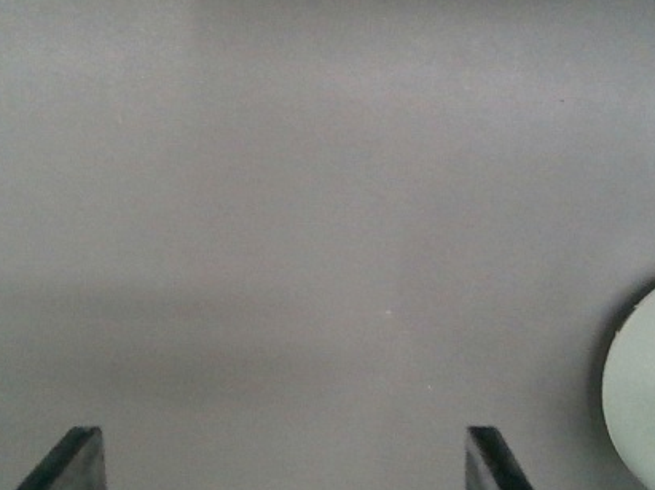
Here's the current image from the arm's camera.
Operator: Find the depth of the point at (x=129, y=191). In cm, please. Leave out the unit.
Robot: 57
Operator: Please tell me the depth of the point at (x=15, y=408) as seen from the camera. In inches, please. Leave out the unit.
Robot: 24
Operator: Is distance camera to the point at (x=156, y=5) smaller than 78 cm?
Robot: yes
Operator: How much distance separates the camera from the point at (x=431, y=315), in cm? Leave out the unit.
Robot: 59
